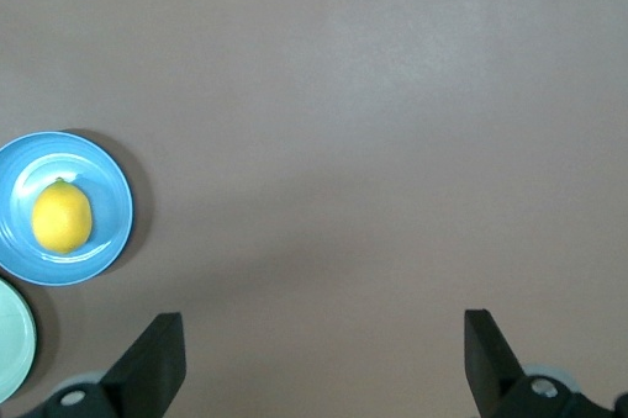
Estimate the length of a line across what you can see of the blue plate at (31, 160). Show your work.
Real size ≈ 19.5 cm
Opposite edges: (53, 132), (53, 285)
Apparent size = 285 - 132 = 153 px
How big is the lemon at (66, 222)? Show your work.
Real size ≈ 7.5 cm
Opposite edges: (39, 196), (85, 241)
Apparent size = √((85 - 39)² + (241 - 196)²) = 64 px
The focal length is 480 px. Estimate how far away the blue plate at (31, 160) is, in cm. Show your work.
Depth = focal length × real size / apparent size = 480 × 19.5 / 153 = 61.2 cm
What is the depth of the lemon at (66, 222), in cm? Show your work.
Depth = focal length × real size / apparent size = 480 × 7.5 / 64 = 56.2 cm
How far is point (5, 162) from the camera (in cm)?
59.8
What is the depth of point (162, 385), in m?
0.131
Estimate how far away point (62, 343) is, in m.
0.633
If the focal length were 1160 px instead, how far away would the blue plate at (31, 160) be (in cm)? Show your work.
Depth = focal length × real size / apparent size = 1160 × 19.5 / 153 = 147.8 cm
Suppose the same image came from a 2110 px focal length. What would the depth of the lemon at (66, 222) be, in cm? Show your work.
Depth = focal length × real size / apparent size = 2110 × 7.5 / 64 = 247.3 cm
